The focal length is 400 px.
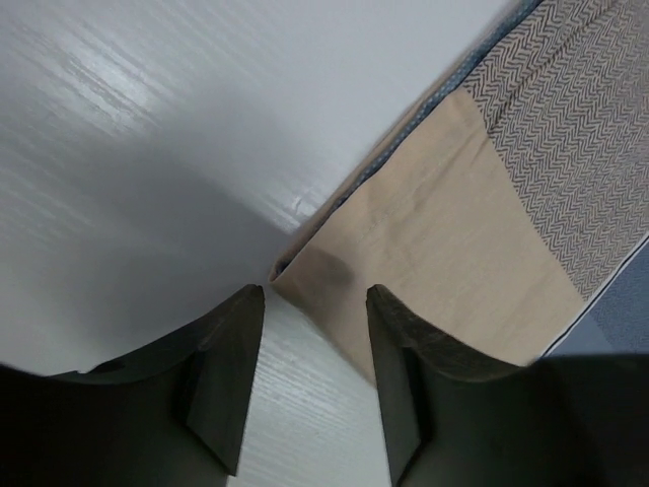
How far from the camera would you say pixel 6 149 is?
0.110 meters

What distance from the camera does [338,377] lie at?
16.3 centimetres

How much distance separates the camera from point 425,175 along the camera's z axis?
15.2 centimetres

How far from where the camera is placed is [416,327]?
0.325 feet

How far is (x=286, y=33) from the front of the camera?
129 mm

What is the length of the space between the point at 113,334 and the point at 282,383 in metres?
0.064

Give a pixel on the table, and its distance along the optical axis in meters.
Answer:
[153, 123], 0.121 meters

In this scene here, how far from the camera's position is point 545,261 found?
18.4cm

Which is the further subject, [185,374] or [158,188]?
[158,188]

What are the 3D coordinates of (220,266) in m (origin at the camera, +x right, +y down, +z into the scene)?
(-0.037, 0.006, 0.138)

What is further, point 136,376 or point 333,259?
point 333,259

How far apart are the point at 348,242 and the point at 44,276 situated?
10.1cm

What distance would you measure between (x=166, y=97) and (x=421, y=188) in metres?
0.094

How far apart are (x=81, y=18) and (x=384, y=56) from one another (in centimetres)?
9.5

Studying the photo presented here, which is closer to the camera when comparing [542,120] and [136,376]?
[136,376]

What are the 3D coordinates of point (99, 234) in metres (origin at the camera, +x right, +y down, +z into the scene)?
(-0.071, -0.004, 0.123)

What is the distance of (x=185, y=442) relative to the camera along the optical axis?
75 mm

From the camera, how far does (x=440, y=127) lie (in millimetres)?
151
